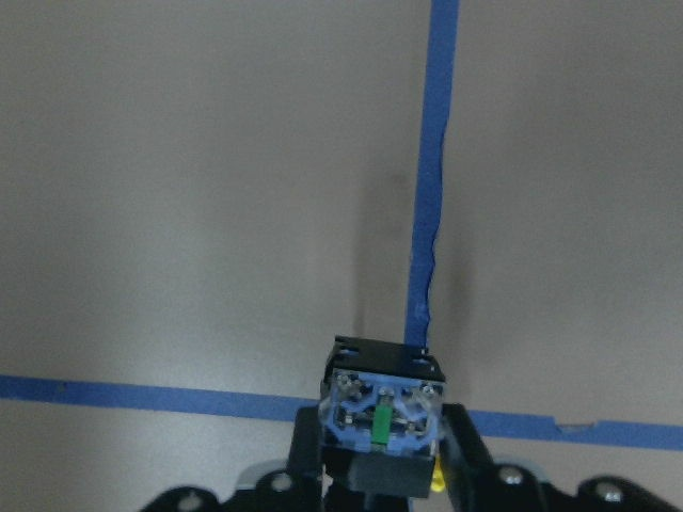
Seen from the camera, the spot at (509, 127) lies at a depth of 17.9 cm.
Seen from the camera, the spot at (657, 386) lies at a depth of 18.4 cm.
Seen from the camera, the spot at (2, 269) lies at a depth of 19.3 cm.
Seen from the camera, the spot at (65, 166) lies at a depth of 18.8 cm.
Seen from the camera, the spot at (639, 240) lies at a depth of 18.0 cm.
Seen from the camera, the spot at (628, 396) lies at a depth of 18.4 cm.
